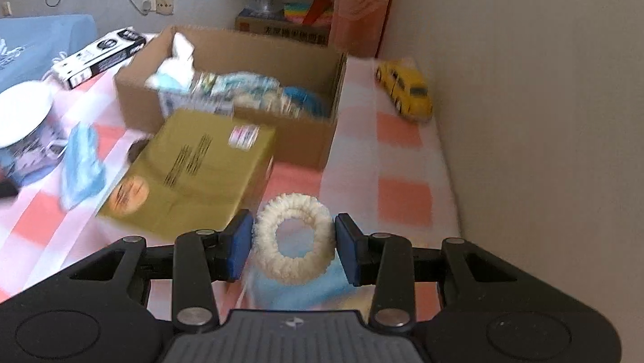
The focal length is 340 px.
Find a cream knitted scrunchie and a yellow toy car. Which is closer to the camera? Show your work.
Cream knitted scrunchie: pixel (294, 245), depth ~ 23.6 cm
Yellow toy car: pixel (405, 89), depth ~ 40.5 cm
Depths: 23.6 < 40.5
Closer to the camera: cream knitted scrunchie
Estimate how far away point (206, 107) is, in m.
0.296
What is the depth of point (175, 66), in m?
0.364
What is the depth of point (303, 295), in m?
0.206
